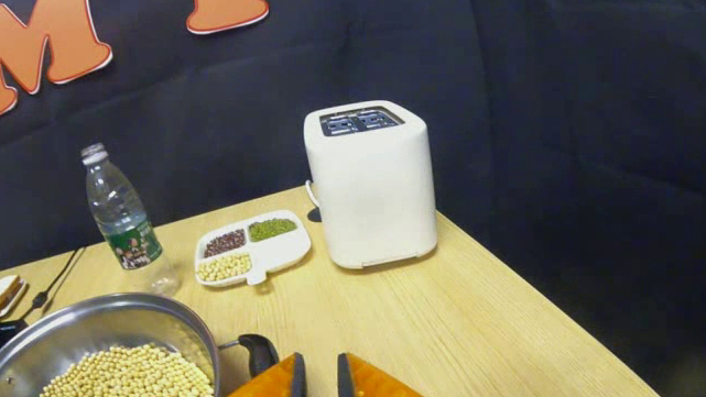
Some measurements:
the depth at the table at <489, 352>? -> 9.3 inches or so.
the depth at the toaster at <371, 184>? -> 12.4 inches or so.
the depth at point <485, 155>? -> 30.4 inches or so.
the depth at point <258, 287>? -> 14.4 inches or so.
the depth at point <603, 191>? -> 21.1 inches or so.
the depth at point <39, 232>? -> 21.4 inches or so.
